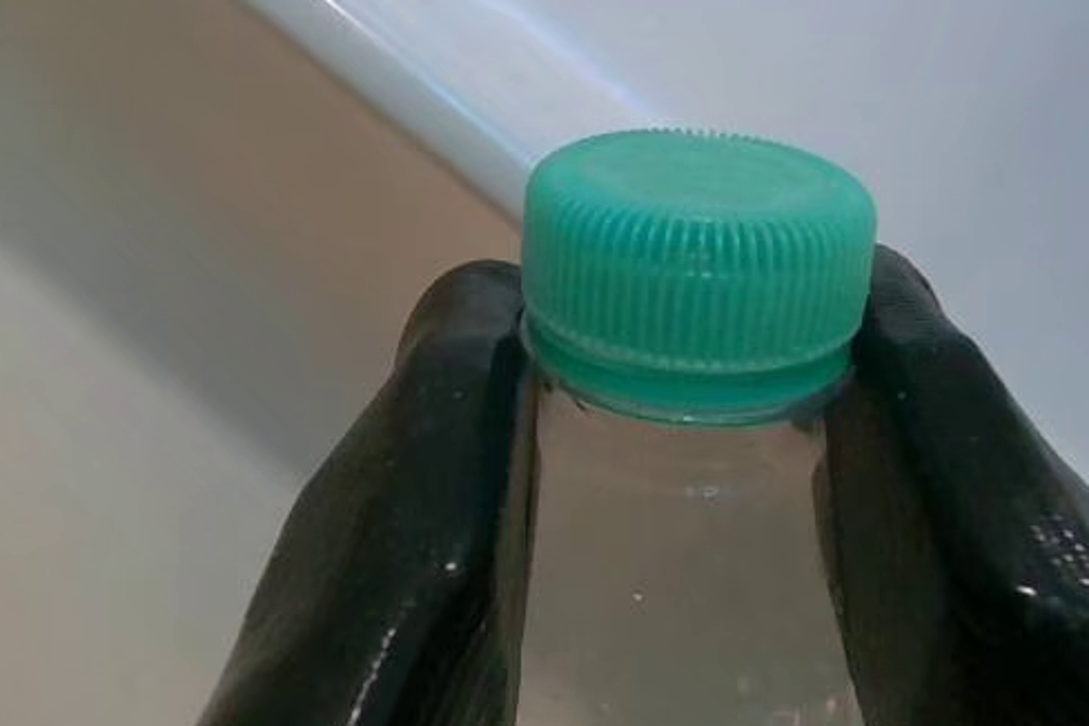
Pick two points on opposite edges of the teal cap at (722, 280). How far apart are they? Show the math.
Physical size ≈ 2.9 cm
Edge pixels: (524, 265), (866, 292)
Apparent size = sqrt((866 - 524)^2 + (292 - 265)^2) = 343 px
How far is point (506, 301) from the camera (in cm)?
8.0
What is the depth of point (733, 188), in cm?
7.4
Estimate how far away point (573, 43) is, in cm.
14.8
